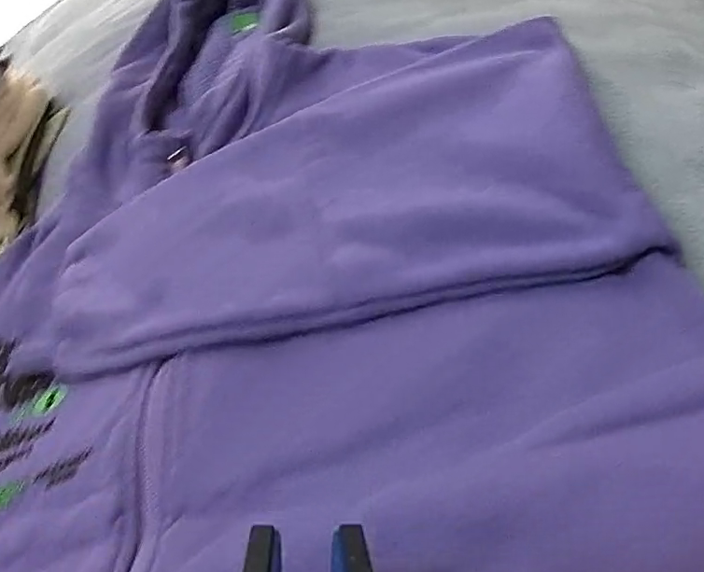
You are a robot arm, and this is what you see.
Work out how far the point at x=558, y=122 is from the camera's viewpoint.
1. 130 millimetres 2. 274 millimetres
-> 2
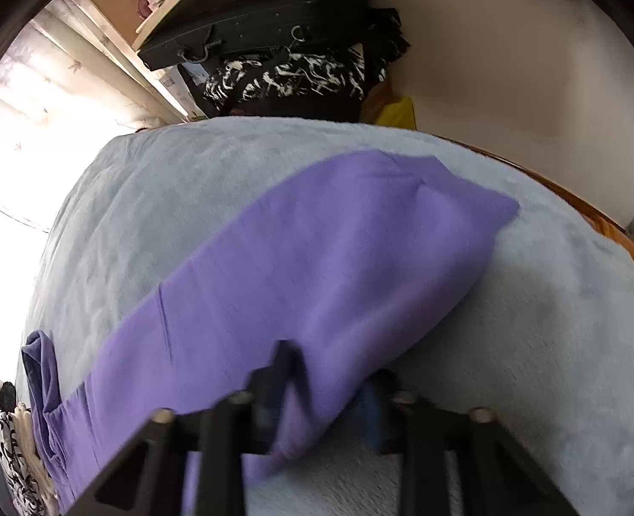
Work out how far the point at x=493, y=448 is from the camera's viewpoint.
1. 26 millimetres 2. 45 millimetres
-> 2
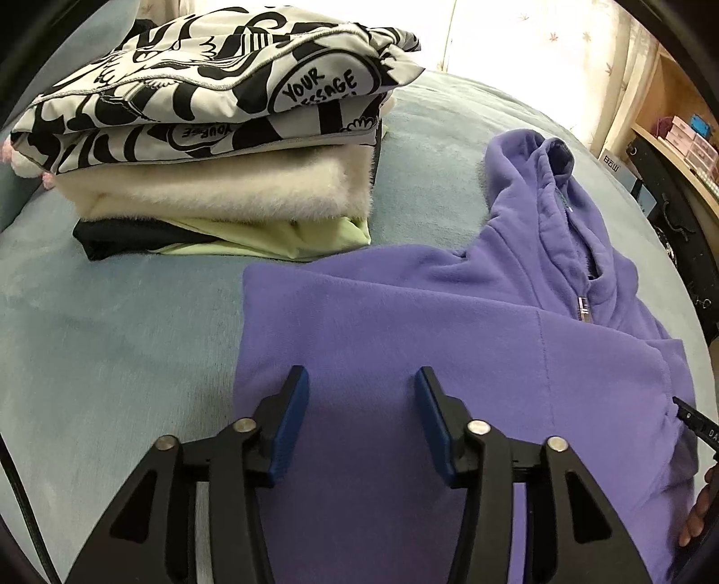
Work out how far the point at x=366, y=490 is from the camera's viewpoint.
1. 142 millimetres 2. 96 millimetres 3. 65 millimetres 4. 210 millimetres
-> 2
